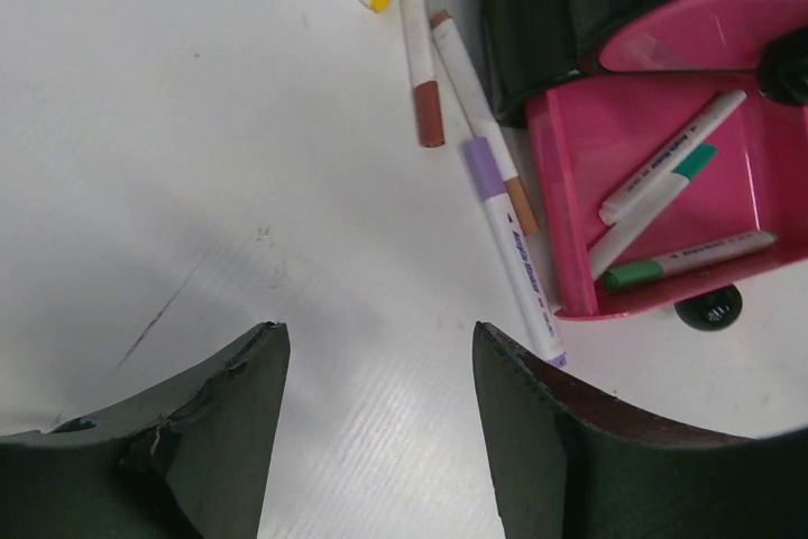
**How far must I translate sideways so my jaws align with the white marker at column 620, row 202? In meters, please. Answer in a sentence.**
The left/right displacement of the white marker at column 620, row 202 relative to the tool tip is 0.12 m to the right.

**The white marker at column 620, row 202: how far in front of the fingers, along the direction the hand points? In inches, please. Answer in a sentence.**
The remaining forward travel before the fingers are even with the white marker at column 620, row 202 is 4 in.

